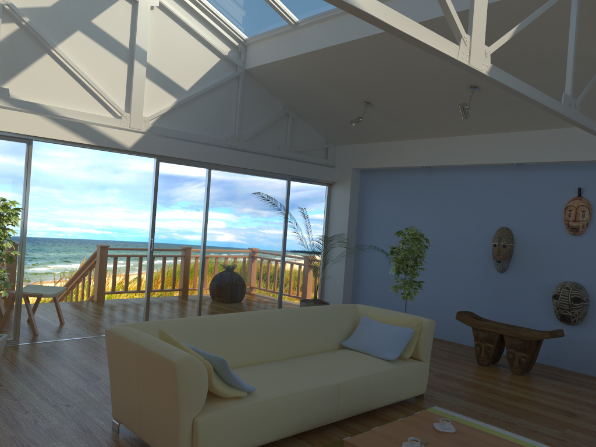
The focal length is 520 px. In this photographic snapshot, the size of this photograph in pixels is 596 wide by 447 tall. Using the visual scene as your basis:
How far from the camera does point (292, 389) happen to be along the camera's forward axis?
3.16 meters

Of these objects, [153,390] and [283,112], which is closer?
[153,390]

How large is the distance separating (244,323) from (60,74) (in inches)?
128

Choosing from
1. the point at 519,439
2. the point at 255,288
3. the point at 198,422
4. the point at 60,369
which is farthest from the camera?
the point at 255,288

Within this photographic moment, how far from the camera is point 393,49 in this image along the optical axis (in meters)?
5.16

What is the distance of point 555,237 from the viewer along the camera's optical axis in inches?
222

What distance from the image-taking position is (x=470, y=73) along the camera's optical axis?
276 cm

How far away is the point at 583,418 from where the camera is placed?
4022 mm

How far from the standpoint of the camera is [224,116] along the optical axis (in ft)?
21.2

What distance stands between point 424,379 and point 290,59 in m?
3.83

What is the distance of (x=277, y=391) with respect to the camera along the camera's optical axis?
3094 mm

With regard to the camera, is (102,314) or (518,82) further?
(102,314)

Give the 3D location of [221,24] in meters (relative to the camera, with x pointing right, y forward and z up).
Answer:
(-0.93, 6.28, 2.43)

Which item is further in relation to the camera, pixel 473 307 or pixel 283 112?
pixel 283 112

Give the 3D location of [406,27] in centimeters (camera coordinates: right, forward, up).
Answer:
(49, 231, 88)

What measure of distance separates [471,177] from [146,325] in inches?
180

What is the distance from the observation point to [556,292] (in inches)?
216

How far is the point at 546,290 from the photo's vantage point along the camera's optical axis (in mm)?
5679

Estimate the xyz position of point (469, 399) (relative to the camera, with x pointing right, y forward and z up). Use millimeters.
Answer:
(1421, 4278, -1459)

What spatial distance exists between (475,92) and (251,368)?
3694 millimetres

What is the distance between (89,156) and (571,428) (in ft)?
35.2

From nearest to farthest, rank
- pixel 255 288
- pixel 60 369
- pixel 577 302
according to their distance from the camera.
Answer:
pixel 60 369 < pixel 577 302 < pixel 255 288

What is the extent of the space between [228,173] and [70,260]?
6692 mm
